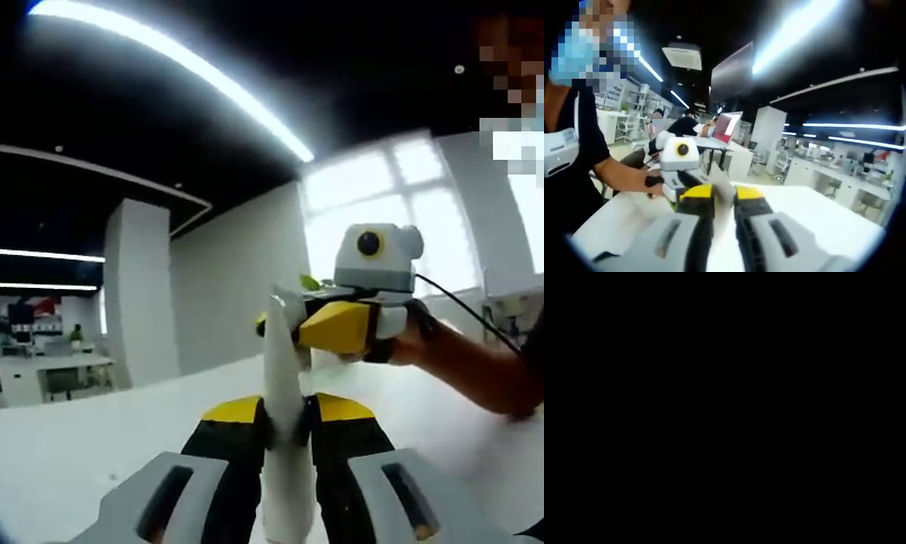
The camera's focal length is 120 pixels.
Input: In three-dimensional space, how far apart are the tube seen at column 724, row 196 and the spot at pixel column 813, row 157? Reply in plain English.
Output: The straight-line distance between the tube seen at column 724, row 196 and the spot at pixel column 813, row 157 is 5.93 m.
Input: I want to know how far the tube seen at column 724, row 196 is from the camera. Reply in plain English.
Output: Looking through the camera, the tube seen at column 724, row 196 is about 0.11 m away.
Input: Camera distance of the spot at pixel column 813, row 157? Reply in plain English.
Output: The spot at pixel column 813, row 157 has a depth from the camera of 4.28 m.
